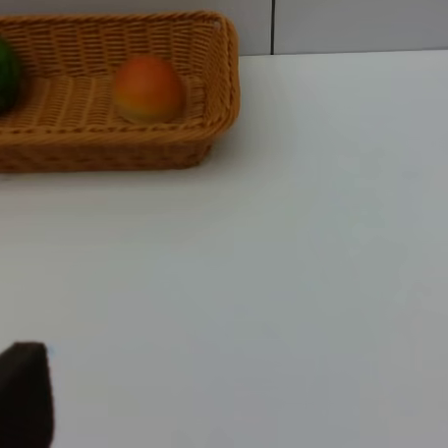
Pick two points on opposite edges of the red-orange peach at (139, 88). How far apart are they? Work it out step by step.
Physical span: about 6.6 cm
Edge pixels: (113, 88), (184, 88)
Apparent span = 184 - 113 = 71 px
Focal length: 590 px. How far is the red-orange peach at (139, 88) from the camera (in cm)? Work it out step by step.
Depth = focal length * physical span / apparent span = 590 * 6.6 / 71 = 54.8 cm
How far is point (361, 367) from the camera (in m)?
0.40
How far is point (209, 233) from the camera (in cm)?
48.8
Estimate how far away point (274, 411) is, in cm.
38.0
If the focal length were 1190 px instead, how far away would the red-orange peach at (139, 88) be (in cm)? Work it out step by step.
Depth = focal length * physical span / apparent span = 1190 * 6.6 / 71 = 110.6 cm
